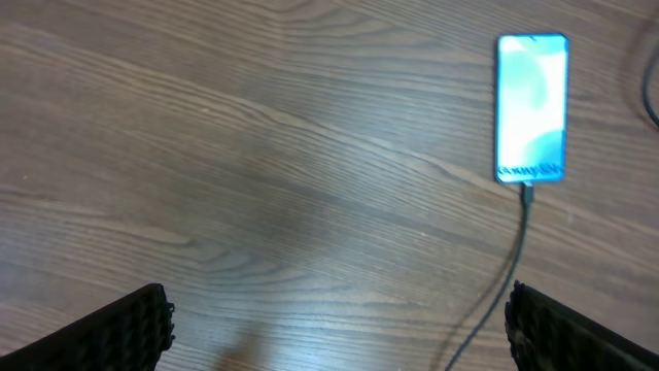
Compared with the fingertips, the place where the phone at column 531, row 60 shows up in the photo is higher.
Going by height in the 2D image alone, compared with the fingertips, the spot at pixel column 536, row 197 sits higher.
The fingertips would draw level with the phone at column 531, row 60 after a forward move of 30.8 centimeters.
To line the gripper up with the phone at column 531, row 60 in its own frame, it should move 21.6 centimeters right and 3.7 centimeters up.
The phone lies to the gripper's right.
